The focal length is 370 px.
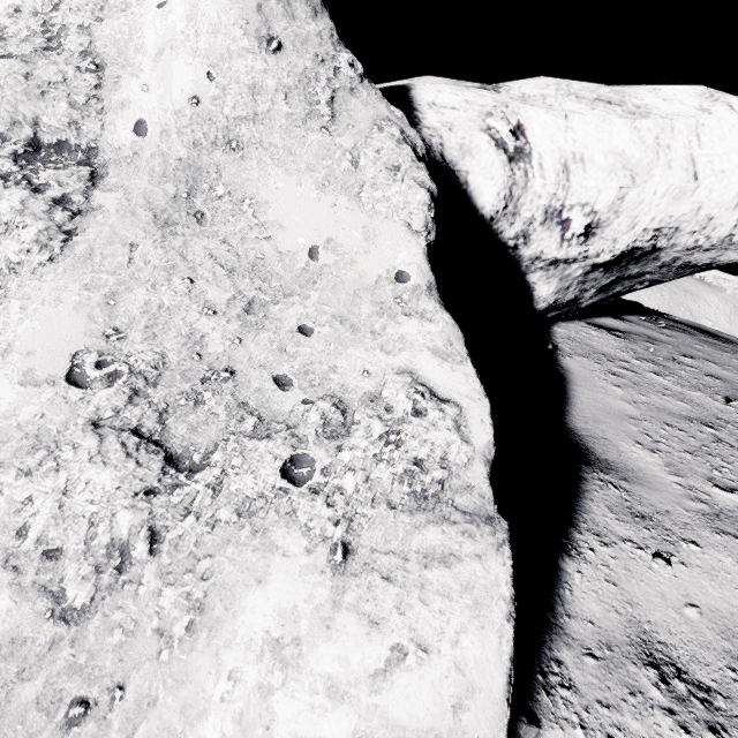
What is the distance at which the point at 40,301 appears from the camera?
139 cm

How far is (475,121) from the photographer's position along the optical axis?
8.90ft

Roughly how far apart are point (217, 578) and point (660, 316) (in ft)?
26.1

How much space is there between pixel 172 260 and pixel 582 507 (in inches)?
88.2

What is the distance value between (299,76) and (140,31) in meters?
0.71

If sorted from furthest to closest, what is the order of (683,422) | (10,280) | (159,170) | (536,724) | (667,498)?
(683,422) > (667,498) > (159,170) > (10,280) > (536,724)

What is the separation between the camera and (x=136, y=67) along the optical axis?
1632mm

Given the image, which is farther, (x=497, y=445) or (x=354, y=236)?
(x=497, y=445)

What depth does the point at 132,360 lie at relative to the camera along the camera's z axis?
4.33 ft

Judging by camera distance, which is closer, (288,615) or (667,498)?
(288,615)

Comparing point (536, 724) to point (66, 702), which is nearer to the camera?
point (66, 702)

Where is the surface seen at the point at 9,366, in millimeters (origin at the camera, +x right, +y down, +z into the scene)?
(-1218, -10, 1251)

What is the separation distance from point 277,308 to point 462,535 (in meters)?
1.16

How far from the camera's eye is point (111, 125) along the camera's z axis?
1648 mm

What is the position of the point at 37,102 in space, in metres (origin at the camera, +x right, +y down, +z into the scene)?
(-1.42, -1.15, 1.59)

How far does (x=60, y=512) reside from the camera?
1065mm

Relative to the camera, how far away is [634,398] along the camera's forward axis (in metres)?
2.96

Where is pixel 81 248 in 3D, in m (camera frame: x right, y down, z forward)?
(-1.17, -0.49, 1.50)

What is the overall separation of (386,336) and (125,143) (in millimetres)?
1456

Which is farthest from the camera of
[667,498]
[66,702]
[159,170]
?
[667,498]

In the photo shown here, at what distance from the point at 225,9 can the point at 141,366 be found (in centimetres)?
159

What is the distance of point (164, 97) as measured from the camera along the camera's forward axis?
1.62 m

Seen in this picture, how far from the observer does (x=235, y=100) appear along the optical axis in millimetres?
1670
